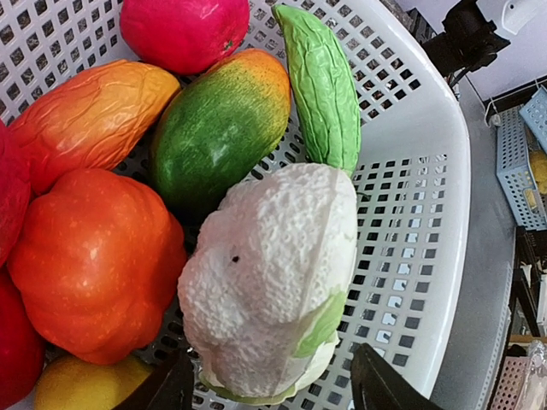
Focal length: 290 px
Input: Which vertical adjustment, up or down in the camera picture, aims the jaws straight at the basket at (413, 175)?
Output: It has to go up to point at the basket at (413, 175).
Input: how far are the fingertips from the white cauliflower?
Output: About 3.4cm straight-line.
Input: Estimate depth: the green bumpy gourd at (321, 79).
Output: It's roughly 16.0cm from the lens.
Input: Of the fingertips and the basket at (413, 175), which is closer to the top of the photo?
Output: The basket at (413, 175) is closer to the top edge than the fingertips.
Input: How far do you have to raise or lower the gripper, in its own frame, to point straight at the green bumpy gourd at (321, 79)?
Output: Should be 9.1cm up.
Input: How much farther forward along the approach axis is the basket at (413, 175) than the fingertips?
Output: 11.9cm forward.
